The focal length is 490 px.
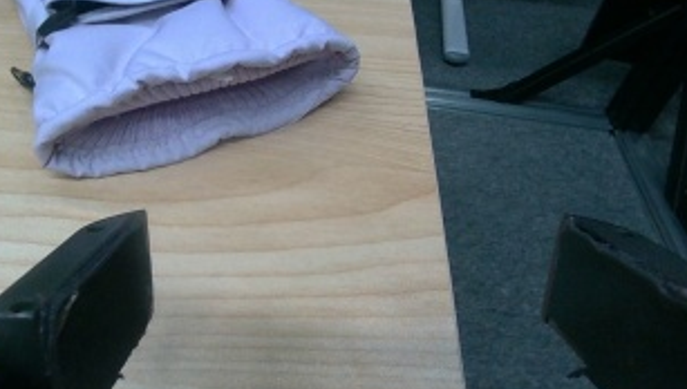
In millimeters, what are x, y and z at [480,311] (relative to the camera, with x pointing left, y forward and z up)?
(-235, 860, -205)

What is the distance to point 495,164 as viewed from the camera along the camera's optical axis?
113.7cm

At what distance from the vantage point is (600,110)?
4.373ft

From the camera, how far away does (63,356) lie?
0.060 m

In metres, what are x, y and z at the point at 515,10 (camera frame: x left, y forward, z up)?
(-0.577, 1.726, 0.622)

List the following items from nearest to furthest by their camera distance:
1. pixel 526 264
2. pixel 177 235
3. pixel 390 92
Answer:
pixel 177 235, pixel 390 92, pixel 526 264

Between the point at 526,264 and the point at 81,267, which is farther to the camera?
the point at 526,264

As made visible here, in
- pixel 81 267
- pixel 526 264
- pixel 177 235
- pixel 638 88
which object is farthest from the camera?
pixel 638 88

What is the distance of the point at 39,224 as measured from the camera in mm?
144

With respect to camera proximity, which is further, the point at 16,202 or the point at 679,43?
the point at 679,43

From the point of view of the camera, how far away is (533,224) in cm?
102.7

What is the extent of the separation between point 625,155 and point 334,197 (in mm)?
1253

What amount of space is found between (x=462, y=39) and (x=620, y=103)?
44.7 centimetres

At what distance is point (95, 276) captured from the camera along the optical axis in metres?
0.069

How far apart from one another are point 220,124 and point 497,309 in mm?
798

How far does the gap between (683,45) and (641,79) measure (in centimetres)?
12.2

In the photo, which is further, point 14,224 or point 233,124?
point 233,124

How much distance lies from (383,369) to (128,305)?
0.234 ft

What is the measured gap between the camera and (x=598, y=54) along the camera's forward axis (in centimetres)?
118.8

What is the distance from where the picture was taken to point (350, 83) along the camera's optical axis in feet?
0.706

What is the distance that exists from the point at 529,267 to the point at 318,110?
33.25 inches

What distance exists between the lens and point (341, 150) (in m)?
0.184

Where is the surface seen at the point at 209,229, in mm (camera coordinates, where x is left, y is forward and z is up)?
(43, 151, -11)
